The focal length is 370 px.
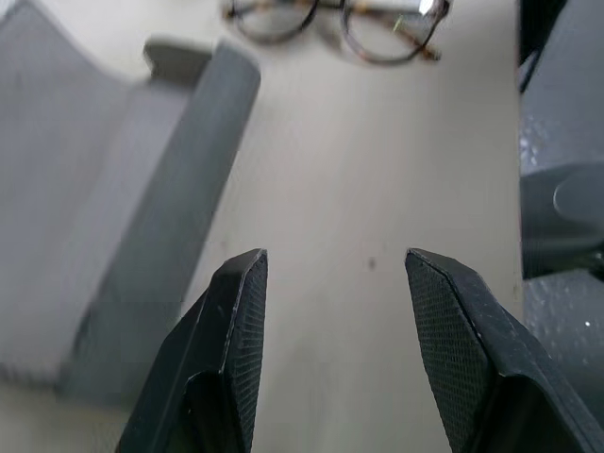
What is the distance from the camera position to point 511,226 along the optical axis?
0.15 m

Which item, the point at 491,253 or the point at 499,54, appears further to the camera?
the point at 499,54

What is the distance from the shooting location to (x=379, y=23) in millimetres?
209

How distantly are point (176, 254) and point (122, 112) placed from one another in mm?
93

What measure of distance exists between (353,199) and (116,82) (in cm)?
13.6

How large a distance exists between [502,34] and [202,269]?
0.663 feet

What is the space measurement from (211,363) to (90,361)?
65 millimetres

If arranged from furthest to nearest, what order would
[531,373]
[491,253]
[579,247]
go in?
[579,247], [491,253], [531,373]

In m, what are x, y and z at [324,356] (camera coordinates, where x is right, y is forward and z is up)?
(0.008, 0.124, -0.043)

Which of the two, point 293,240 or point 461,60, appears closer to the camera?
point 293,240

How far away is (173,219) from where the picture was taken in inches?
5.20

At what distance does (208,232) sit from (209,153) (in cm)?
3.2

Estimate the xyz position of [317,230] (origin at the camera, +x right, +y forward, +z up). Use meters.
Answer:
(0.007, 0.151, -0.001)

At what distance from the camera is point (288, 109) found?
18.2cm

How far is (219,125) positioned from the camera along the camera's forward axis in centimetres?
15.3

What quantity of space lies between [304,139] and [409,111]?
0.05 metres

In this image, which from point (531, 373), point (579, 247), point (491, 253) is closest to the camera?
point (531, 373)

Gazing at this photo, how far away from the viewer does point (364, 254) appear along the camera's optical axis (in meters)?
0.14

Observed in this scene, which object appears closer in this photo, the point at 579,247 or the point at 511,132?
the point at 511,132

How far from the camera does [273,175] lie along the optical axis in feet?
0.54

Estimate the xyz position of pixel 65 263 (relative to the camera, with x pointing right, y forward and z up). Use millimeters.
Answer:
(-93, 145, -14)

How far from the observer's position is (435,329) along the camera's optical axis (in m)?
0.08

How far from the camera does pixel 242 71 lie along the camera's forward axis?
0.537ft
